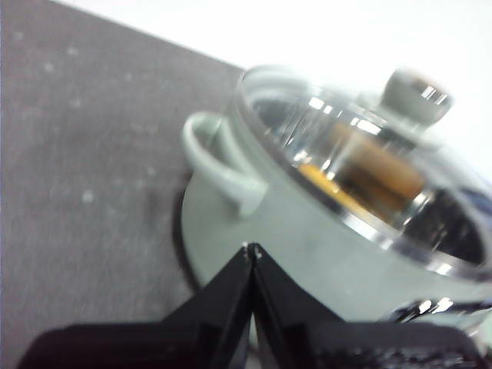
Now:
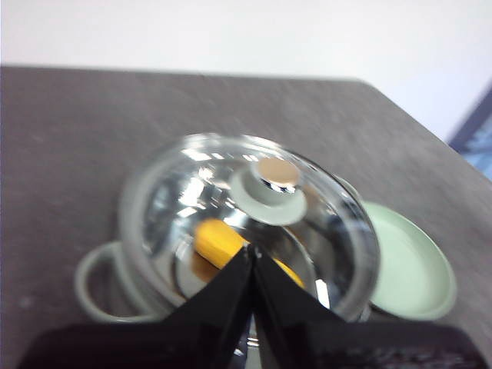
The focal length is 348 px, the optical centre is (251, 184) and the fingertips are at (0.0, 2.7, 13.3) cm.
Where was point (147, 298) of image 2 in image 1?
[257, 168]
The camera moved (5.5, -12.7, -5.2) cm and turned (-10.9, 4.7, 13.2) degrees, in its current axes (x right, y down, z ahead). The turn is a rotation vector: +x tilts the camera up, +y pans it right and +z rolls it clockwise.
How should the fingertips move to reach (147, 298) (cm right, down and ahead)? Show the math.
Match in image 1: (257, 168)
Lens distortion: small
Corrected for the turn = (257, 168) rotated by (10.9, -4.7, -13.2) degrees = (217, 103)
Shift in y = 103 - 298 = -195 px
Pixels from centre = 103 - 184 = -81 px
Depth = (focal length * move down - pixels from centre * move ahead) / shift = (348 * (-12.7) - (-81) * (-5.2)) / (-195) = (-4419.6 - 421.2) / (-195) = -4840.8 / (-195) = 24.8 cm
Right of the camera = (x - centre x) * depth / focal length = (147 - 251) * 24.8 / 348 = -7.4 cm
Down from the camera = (y - centre y) * depth / focal length = (298 - 184) * 24.8 / 348 = 8.1 cm
From the fingertips = (right, down, depth) - fingertips = (-7.4, 8.1, 24.8) - (0.0, 2.7, 13.3) = (-7.4, 5.4, 11.5) cm
Between the fingers? no
